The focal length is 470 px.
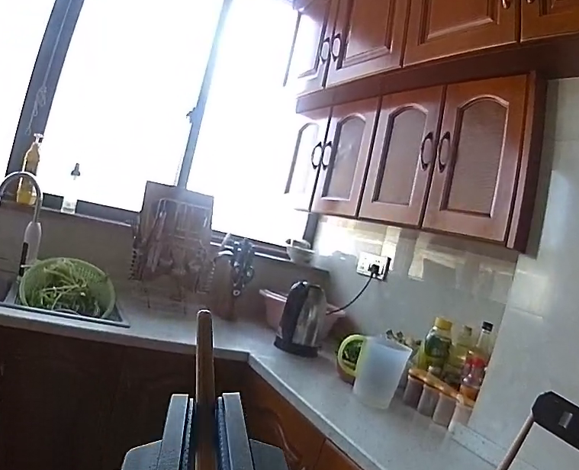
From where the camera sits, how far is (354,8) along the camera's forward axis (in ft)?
5.050

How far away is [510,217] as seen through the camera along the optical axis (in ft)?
3.240

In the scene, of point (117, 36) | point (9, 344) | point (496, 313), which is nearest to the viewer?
point (9, 344)

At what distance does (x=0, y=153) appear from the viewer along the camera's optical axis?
1608 millimetres

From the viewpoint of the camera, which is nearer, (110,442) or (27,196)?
(110,442)

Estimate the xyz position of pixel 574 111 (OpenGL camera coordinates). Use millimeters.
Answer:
(669, 297, -917)

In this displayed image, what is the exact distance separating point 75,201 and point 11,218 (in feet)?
0.891

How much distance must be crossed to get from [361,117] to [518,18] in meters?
0.755

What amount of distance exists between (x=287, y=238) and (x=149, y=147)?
0.753m

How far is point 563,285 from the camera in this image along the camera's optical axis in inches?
34.80

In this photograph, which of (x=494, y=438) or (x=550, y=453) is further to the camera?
(x=494, y=438)

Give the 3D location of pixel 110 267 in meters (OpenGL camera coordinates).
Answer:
(-0.655, -0.113, -1.639)

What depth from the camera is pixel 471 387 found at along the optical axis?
3.738 ft

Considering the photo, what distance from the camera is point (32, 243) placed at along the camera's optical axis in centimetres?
140.4

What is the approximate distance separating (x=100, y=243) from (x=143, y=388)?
652mm

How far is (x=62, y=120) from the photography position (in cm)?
170.8

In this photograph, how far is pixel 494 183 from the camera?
41.50 inches

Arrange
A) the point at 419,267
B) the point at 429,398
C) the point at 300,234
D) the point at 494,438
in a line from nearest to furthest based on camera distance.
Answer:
the point at 494,438
the point at 429,398
the point at 419,267
the point at 300,234

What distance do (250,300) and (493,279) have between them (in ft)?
2.988

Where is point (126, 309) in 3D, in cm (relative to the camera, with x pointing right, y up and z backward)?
(-51.9, -23.5, -142.6)

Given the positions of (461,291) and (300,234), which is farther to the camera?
(300,234)

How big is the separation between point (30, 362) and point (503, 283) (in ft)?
4.350

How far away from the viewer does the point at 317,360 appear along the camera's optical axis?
1443 mm
